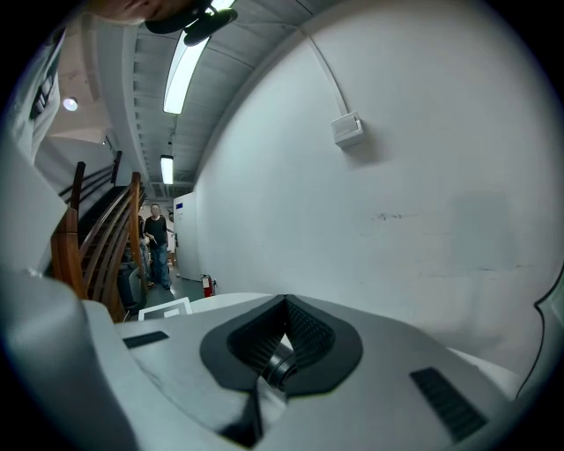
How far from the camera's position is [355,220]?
36.0cm

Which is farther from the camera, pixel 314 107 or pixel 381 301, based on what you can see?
pixel 314 107

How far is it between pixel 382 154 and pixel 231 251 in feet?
3.650

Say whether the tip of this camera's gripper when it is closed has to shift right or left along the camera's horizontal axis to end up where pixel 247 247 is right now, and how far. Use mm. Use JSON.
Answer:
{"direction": "left", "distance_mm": 228}

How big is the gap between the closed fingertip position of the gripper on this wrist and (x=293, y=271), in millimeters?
466

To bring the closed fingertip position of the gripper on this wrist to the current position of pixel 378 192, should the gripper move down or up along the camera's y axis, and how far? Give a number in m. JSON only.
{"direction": "up", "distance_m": 0.143}

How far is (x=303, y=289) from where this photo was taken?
0.513 m

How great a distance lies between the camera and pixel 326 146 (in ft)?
1.333

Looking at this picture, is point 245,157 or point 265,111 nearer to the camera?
point 265,111

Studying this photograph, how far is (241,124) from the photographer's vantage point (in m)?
0.888

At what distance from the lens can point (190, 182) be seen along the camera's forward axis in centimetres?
282.0

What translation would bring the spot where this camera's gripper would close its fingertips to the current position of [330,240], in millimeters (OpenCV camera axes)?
(160, -5, 316)

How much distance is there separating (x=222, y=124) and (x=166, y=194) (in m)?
3.235

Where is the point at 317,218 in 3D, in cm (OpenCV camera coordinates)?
(11.9, -2.6, 45.4)

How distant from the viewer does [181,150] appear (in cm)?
178.8

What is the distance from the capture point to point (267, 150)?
0.645m

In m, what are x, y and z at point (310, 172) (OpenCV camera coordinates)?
(0.100, -0.198, 0.463)

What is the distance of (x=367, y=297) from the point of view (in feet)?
1.092

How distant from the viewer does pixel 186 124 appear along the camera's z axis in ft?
4.254

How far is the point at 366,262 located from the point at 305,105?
2.108 feet

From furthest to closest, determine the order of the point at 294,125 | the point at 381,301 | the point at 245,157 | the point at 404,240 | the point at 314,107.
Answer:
the point at 245,157 > the point at 294,125 > the point at 314,107 > the point at 381,301 > the point at 404,240

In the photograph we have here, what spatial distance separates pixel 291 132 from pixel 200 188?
2.187 m

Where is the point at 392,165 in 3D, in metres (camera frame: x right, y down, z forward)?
(0.283, -0.159, 0.271)

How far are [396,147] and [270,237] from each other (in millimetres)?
591

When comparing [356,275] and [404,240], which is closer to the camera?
[404,240]

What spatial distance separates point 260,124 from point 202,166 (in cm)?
191.1

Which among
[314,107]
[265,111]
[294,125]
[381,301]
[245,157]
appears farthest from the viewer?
[245,157]
